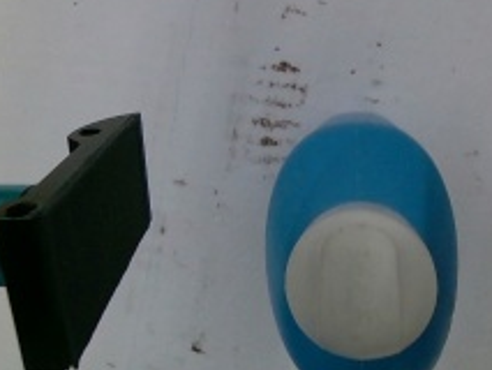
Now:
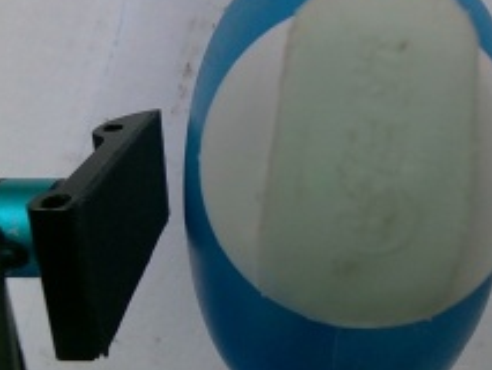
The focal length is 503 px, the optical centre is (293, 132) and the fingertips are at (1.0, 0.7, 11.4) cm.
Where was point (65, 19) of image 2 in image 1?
[132, 105]
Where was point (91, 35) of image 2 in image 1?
[154, 116]
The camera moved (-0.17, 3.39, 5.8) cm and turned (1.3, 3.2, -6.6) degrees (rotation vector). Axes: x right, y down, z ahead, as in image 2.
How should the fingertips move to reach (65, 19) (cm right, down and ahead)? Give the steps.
Same point in image 1: (132, 105)
Lens distortion: small
Without the rotation = (132, 105) rotated by (-1.3, -3.2, 6.6) degrees = (104, 96)
Parallax in y = 96 - 19 = 77 px
Pixels from centre = 96 - 132 = -36 px
Depth = (focal length * move down - pixels from centre * move ahead) / parallax = (503 * 3.39 - (-36) * 5.8) / 77 = (1705.17 - (-208.8)) / 77 = 1913.97 / 77 = 24.9 cm
Right of the camera = (x - centre x) * depth / focal length = (65 - 293) * 24.9 / 503 = -11.3 cm
Down from the camera = (y - centre y) * depth / focal length = (19 - 132) * 24.9 / 503 = -5.6 cm
Offset = (right, down, depth) - fingertips = (-11.3, -5.6, 24.9) - (1.0, 0.7, 11.4) = (-12.3, -6.3, 13.5) cm
Between the fingers? no
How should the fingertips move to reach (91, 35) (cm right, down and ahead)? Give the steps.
Same point in image 1: (154, 116)
Lens distortion: small
Without the rotation = (154, 116) rotated by (-1.3, -3.2, 6.6) degrees = (126, 109)
Parallax in y = 109 - 35 = 74 px
Pixels from centre = 109 - 132 = -23 px
Depth = (focal length * move down - pixels from centre * move ahead) / parallax = (503 * 3.39 - (-23) * 5.8) / 74 = (1705.17 - (-133.4)) / 74 = 1838.57 / 74 = 24.8 cm
Right of the camera = (x - centre x) * depth / focal length = (91 - 293) * 24.8 / 503 = -10.0 cm
Down from the camera = (y - centre y) * depth / focal length = (35 - 132) * 24.8 / 503 = -4.8 cm
Offset = (right, down, depth) - fingertips = (-10.0, -4.8, 24.8) - (1.0, 0.7, 11.4) = (-11.0, -5.5, 13.4) cm
Between the fingers? no
